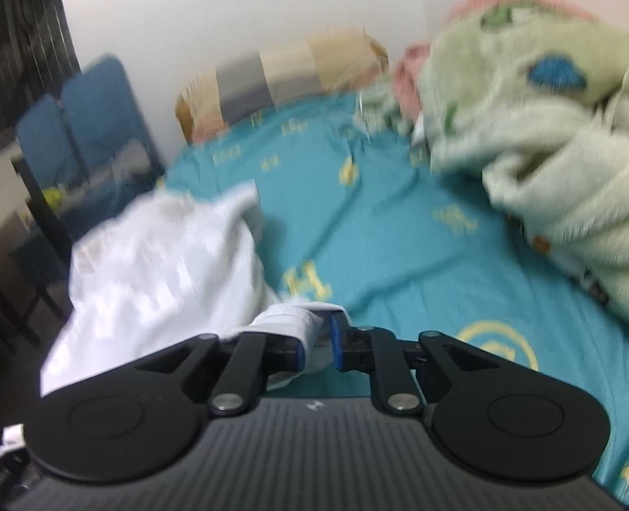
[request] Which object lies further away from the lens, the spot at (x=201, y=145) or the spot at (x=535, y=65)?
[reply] the spot at (x=201, y=145)
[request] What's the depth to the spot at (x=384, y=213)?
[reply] about 0.353 metres
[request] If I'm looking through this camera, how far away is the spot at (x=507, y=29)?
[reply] about 0.213 metres
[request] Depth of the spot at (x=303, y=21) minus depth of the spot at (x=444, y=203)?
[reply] about 0.554 metres
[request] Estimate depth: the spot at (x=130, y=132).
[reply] about 1.051 metres
